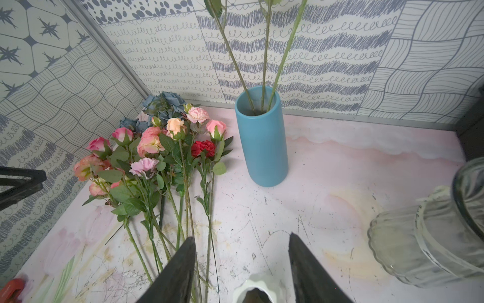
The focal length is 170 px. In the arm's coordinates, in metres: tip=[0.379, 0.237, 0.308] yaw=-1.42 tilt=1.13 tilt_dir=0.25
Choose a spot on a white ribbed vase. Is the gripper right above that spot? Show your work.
White ribbed vase: at (259, 285)
Going straight down, the gripper lands at: (272, 276)
Error right in the image ≈ -0.004 m
Error up in the image ≈ -0.016 m
Image right, in the arm's axes = (cos(yaw), sin(yaw)) = (cos(-1.42), sin(-1.42)) = (0.150, -0.989)
Image up, in the arm's axes = (-sin(yaw), cos(yaw)) = (0.989, 0.150)
Move = error right · image right + error up · image up = -0.004 · (0.150, -0.989) + (-0.016) · (0.989, 0.150) = (-0.016, 0.002) m
Target = tip + move = (0.379, 0.237) + (-0.016, 0.002) = (0.363, 0.239) m
Length of the move = √((-0.016)² + 0.002²) = 0.016 m
Lined up (within 0.02 m)? 0.016 < 0.02, so yes
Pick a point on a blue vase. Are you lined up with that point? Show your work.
Blue vase: at (261, 142)
Going straight down, the gripper lands at: (272, 276)
Error right in the image ≈ 0.011 m (as if seen from straight overhead; perspective puts the point's pixel left of the landing spot)
Error up in the image ≈ 0.159 m
Image right, in the arm's axes = (cos(yaw), sin(yaw)) = (cos(-1.42), sin(-1.42)) = (0.150, -0.989)
Image up, in the arm's axes = (-sin(yaw), cos(yaw)) = (0.989, 0.150)
Move = error right · image right + error up · image up = 0.011 · (0.150, -0.989) + 0.159 · (0.989, 0.150) = (0.159, 0.013) m
Target = tip + move = (0.379, 0.237) + (0.159, 0.013) = (0.538, 0.250) m
Length of the move = √(0.159² + 0.013²) = 0.160 m
Lined up (within 0.02 m)? 0.160 ≥ 0.02, so no
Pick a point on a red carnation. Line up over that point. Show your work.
Red carnation: at (203, 148)
Going straight down, the gripper lands at: (272, 276)
Error right in the image ≈ -0.148 m
Error up in the image ≈ 0.254 m
Image right, in the arm's axes = (cos(yaw), sin(yaw)) = (cos(-1.42), sin(-1.42)) = (0.150, -0.989)
Image up, in the arm's axes = (-sin(yaw), cos(yaw)) = (0.989, 0.150)
Move = error right · image right + error up · image up = -0.148 · (0.150, -0.989) + 0.254 · (0.989, 0.150) = (0.229, 0.184) m
Target = tip + move = (0.379, 0.237) + (0.229, 0.184) = (0.608, 0.421) m
Length of the move = √(0.229² + 0.184²) = 0.294 m
Lined up to begin with (within 0.02 m)? 0.294 ≥ 0.02, so no
